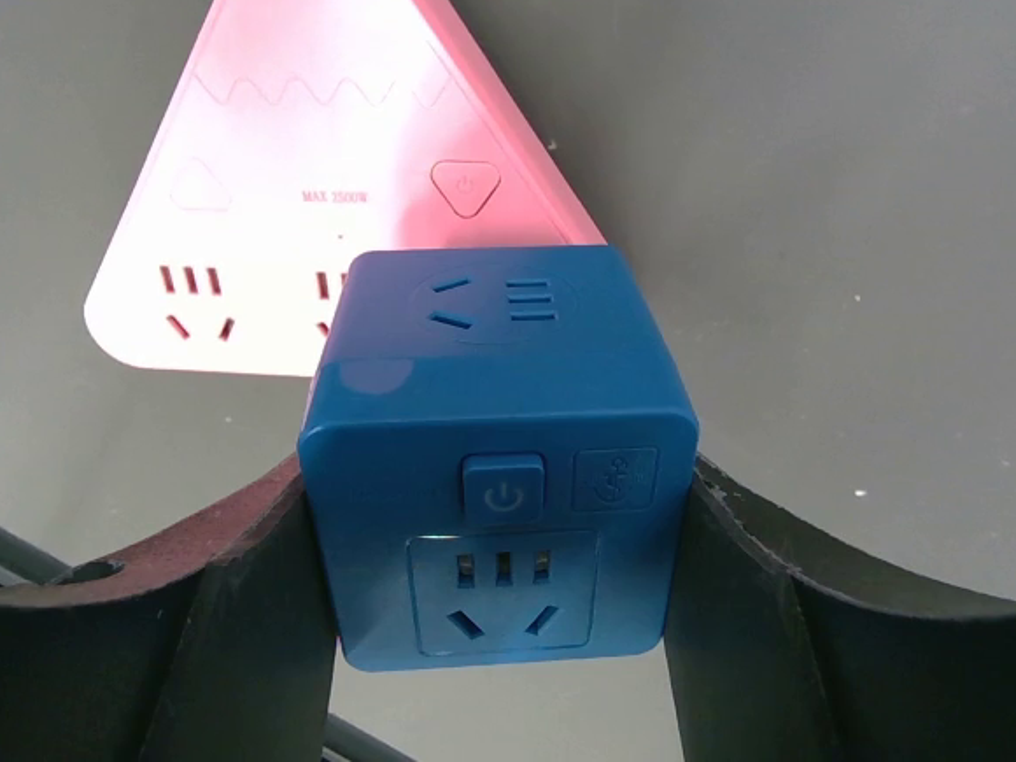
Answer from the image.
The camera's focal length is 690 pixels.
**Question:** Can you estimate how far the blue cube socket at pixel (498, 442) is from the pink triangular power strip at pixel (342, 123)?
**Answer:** 9.1 centimetres

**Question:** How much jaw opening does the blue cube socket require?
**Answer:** 5.8 centimetres

